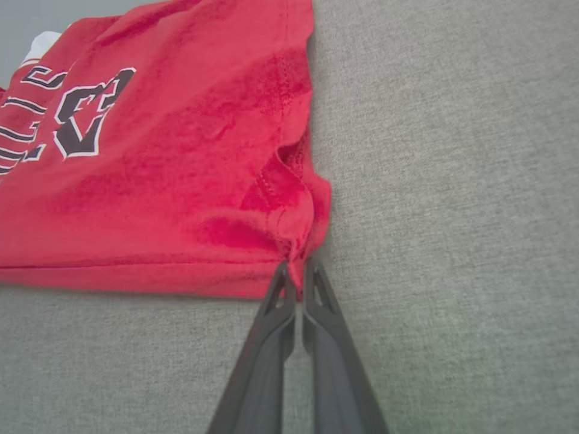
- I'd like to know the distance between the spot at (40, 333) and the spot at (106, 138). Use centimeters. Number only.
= 11.5
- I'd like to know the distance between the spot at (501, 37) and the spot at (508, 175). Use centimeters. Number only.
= 8.2
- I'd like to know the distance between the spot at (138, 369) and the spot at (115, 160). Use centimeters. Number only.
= 10.8
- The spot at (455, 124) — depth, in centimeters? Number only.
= 12.8
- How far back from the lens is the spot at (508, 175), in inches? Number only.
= 4.4
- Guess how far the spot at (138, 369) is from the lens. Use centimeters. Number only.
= 11.9
